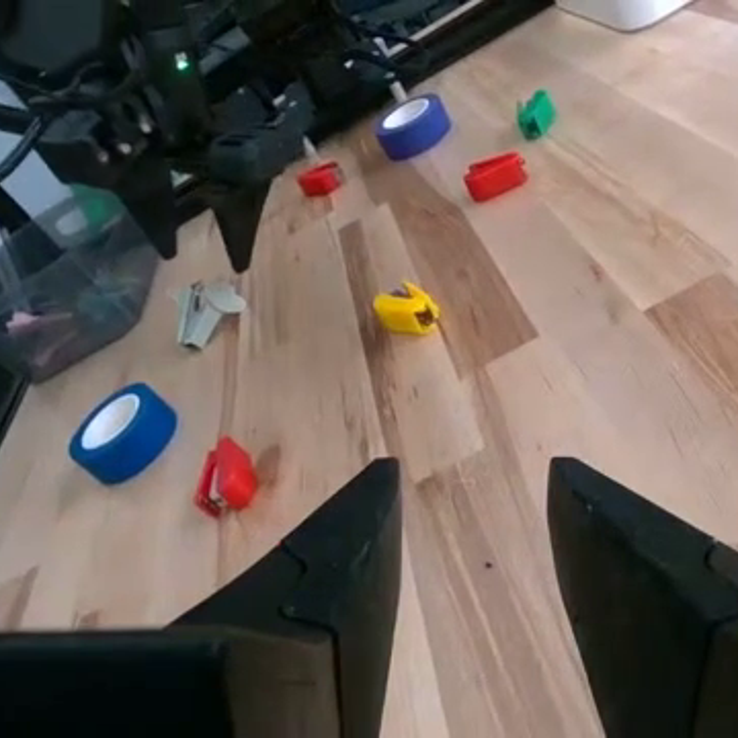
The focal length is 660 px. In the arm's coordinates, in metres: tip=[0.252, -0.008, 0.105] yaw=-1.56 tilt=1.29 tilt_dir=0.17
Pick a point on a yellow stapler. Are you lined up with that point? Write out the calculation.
Yellow stapler: at (404, 308)
Where the gripper would land if lowered vertically: below the picture
Gap right in the picture ~ -0.073 m
Gap up in the picture ~ 0.225 m
Picture right, in the arm's axes = (cos(yaw), sin(yaw)) = (cos(-1.56), sin(-1.56)) = (0.011, -1.000)
Picture up, in the arm's axes = (-sin(yaw), cos(yaw)) = (1.000, 0.011)
Move = gap right * picture right + gap up * picture up = -0.073 * (0.011, -1.000) + 0.225 * (1.000, 0.011) = (0.224, 0.075) m
Goal = tip + move = (0.252, -0.008) + (0.224, 0.075) = (0.476, 0.067) m
Distance to move = sqrt(0.224**2 + 0.075**2) = 0.236 m
Lined up (within 0.02 m)? 0.236 >= 0.02, so no
